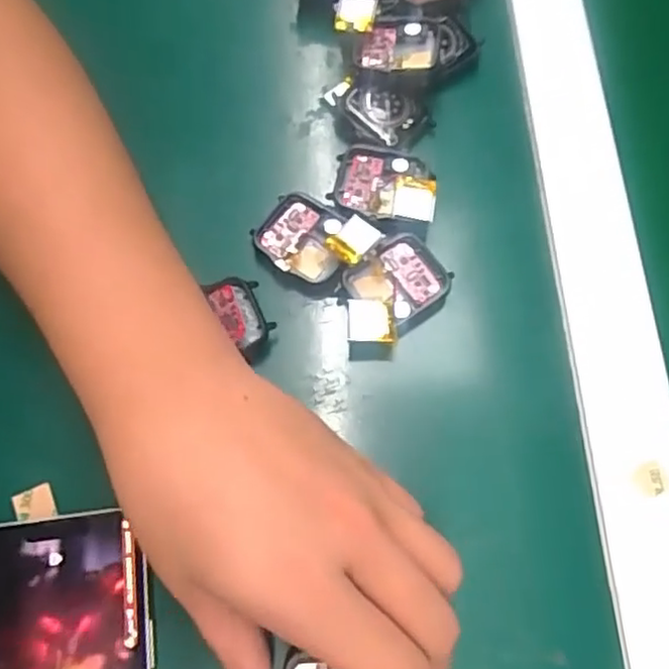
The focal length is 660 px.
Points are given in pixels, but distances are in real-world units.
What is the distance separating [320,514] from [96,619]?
0.372 ft

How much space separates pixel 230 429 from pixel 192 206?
148 millimetres

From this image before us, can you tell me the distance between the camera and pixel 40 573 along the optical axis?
0.264 metres

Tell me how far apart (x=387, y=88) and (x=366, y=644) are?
24.8 cm

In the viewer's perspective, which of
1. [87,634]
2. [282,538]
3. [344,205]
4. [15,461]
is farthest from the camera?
[344,205]

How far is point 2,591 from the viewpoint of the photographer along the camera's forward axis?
0.263 meters

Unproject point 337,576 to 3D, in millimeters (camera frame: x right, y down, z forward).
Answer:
(1, 74, 205)

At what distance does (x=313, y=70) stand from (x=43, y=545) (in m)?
0.261

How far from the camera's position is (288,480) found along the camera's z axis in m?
0.213

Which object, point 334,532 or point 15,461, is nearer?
point 334,532

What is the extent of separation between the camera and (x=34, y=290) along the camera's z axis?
252mm

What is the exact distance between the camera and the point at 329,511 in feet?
0.693

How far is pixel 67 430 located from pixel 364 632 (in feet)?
0.514

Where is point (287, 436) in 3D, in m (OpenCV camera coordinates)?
(-0.016, 0.034, 0.224)

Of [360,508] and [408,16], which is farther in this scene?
[408,16]

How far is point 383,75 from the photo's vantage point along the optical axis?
321 millimetres

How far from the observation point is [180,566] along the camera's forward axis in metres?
0.214

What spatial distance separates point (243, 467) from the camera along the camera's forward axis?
0.215 metres

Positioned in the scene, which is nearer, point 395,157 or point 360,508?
point 360,508

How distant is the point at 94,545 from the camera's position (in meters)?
0.266

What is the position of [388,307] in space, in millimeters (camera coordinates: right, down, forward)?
(24, -12, 292)

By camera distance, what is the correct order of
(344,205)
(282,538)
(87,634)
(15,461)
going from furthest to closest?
(344,205)
(15,461)
(87,634)
(282,538)
